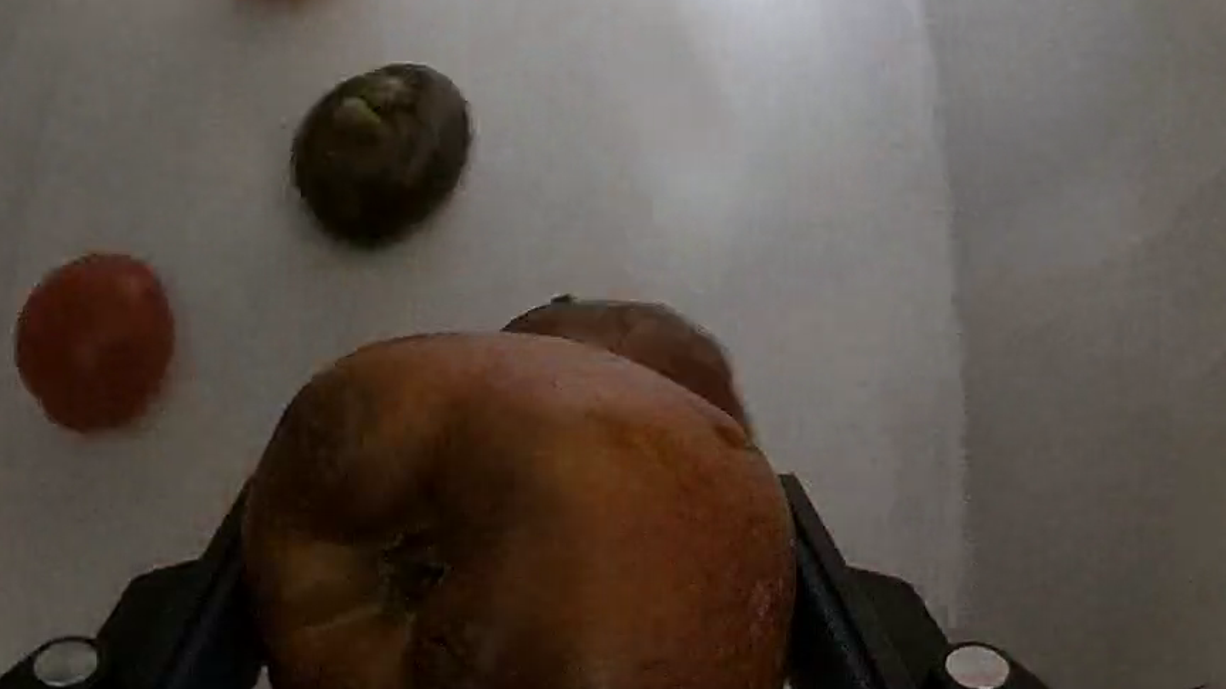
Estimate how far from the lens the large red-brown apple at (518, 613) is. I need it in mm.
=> Approximately 73mm.
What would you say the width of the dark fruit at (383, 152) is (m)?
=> Something like 0.043m.
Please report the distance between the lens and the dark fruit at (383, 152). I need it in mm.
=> Estimated at 180mm.
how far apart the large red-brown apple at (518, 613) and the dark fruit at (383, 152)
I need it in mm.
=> It's about 123mm.
